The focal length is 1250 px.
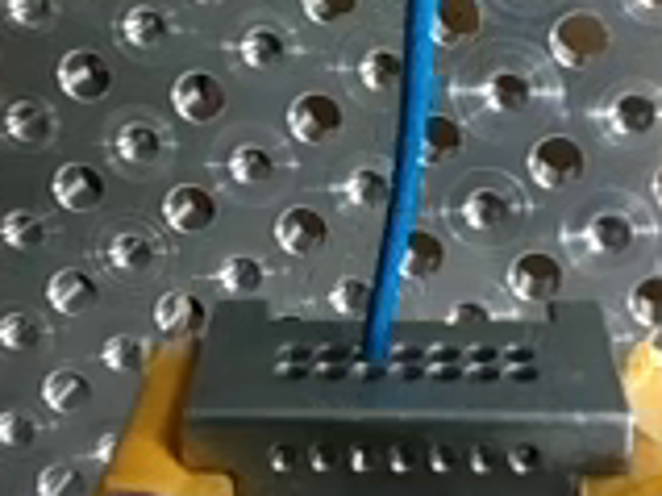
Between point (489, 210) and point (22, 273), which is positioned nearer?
point (489, 210)

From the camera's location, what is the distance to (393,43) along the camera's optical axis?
7.79 inches

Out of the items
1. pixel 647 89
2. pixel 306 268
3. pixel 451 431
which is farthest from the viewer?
pixel 306 268

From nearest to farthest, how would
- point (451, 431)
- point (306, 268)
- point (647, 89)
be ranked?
point (451, 431)
point (647, 89)
point (306, 268)

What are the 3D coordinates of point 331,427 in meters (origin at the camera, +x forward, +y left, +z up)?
(0.115, 0.000, -0.016)

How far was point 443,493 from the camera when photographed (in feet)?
0.384

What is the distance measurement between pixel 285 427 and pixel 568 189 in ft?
0.322

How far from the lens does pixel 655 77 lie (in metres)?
0.190

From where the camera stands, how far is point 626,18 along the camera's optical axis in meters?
0.188

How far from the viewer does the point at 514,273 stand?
0.207 meters

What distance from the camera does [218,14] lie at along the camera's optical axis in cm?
20.3

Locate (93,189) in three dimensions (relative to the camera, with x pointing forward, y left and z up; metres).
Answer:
(0.222, 0.042, 0.010)

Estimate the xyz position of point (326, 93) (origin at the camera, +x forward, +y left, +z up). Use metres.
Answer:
(0.203, 0.001, 0.025)

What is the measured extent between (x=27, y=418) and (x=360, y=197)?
79 millimetres

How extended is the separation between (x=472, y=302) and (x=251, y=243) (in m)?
0.039

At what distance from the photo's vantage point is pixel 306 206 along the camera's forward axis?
0.211 meters

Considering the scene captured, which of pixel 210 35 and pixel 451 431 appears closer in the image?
pixel 451 431

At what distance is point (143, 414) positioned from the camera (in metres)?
0.124

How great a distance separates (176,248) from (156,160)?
0.016 metres

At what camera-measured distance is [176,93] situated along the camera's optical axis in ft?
0.687

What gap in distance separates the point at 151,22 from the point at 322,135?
0.111 feet

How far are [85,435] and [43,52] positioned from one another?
0.236ft

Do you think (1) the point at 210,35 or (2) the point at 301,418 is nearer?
(2) the point at 301,418
